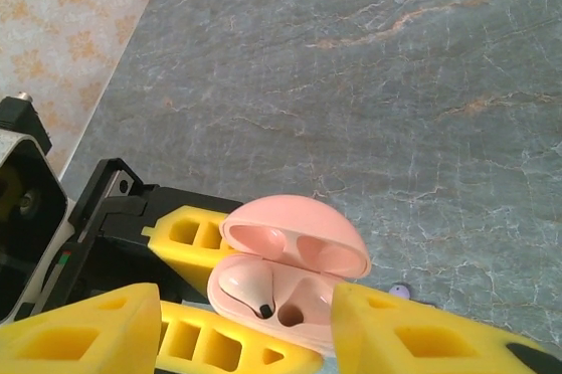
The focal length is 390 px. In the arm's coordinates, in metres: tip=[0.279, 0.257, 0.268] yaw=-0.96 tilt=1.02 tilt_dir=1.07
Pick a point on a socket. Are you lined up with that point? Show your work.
Socket: pixel (292, 315)
Where the gripper would land if lowered straight down: (307, 305)
Gap right in the image ~ -0.005 m
Gap up in the image ~ -0.002 m
Image right, in the arm's axes = (cos(yaw), sin(yaw)) = (cos(-0.96), sin(-0.96)) = (0.574, -0.819)
Image up, in the arm's axes = (-sin(yaw), cos(yaw)) = (0.819, 0.574)
Move = gap right * image right + gap up * image up = -0.005 * (0.574, -0.819) + (-0.002) * (0.819, 0.574) = (-0.005, 0.003) m
Goal = tip + move = (0.279, 0.257) + (-0.005, 0.003) = (0.274, 0.260) m
Length of the move = sqrt((-0.005)**2 + 0.003**2) = 0.006 m
Lined up (within 0.02 m)? 0.006 < 0.02, so yes
